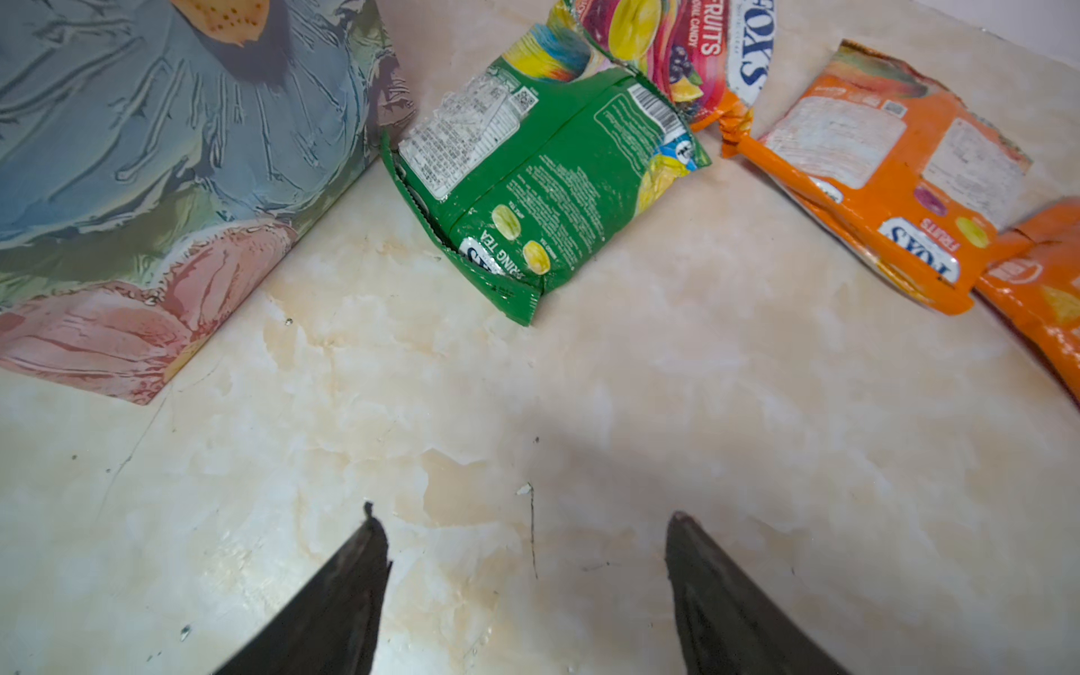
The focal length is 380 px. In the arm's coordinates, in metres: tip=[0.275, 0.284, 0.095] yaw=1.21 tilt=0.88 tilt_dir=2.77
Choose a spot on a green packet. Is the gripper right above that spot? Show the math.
Green packet: at (541, 156)
Where the gripper would land: (517, 519)
Gap right in the picture: about 0.012 m
Gap up in the picture: about 0.161 m
Picture right, in the arm's axes = (cos(yaw), sin(yaw)) = (cos(1.21), sin(1.21)) = (0.353, 0.936)
Picture up, in the arm's axes = (-sin(yaw), cos(yaw)) = (-0.936, 0.353)
Move = gap right * picture right + gap up * picture up = 0.012 * (0.353, 0.936) + 0.161 * (-0.936, 0.353) = (-0.146, 0.068) m
Goal = tip + move = (0.275, 0.284) + (-0.146, 0.068) = (0.129, 0.352) m
Length of the move = sqrt((-0.146)^2 + 0.068^2) = 0.161 m
Lined up (within 0.02 m)? 0.161 >= 0.02, so no
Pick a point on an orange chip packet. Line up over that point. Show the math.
Orange chip packet: at (898, 167)
Where the gripper would land: (517, 519)
Gap right in the picture: about 0.205 m
Gap up in the picture: about 0.160 m
Picture right, in the arm's axes = (cos(yaw), sin(yaw)) = (cos(1.21), sin(1.21)) = (0.353, 0.936)
Picture up, in the arm's axes = (-sin(yaw), cos(yaw)) = (-0.936, 0.353)
Move = gap right * picture right + gap up * picture up = 0.205 * (0.353, 0.936) + 0.160 * (-0.936, 0.353) = (-0.077, 0.248) m
Goal = tip + move = (0.275, 0.284) + (-0.077, 0.248) = (0.198, 0.532) m
Length of the move = sqrt((-0.077)^2 + 0.248^2) = 0.260 m
Already lined up (within 0.02 m)? 0.260 >= 0.02, so no
